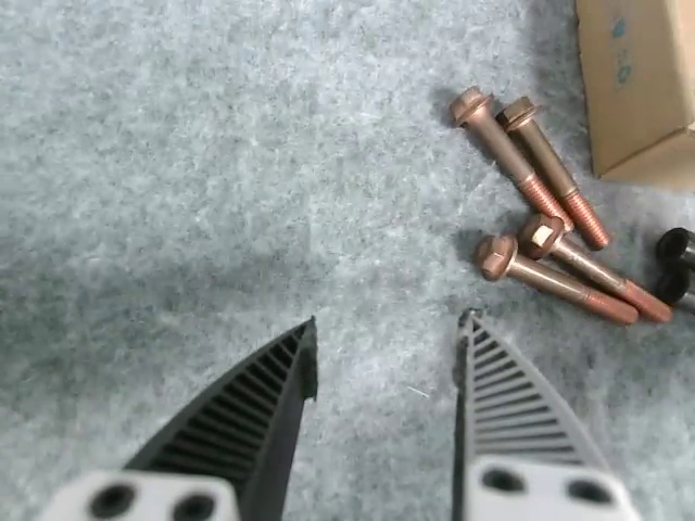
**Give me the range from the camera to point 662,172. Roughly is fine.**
21 cm

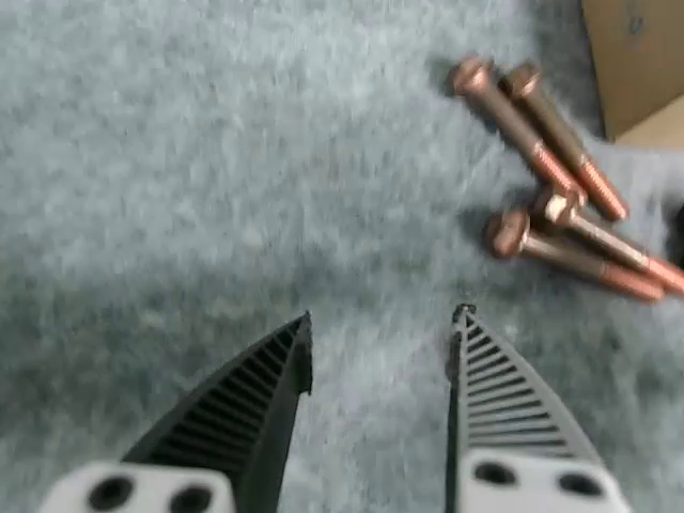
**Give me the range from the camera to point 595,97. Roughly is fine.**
22 cm

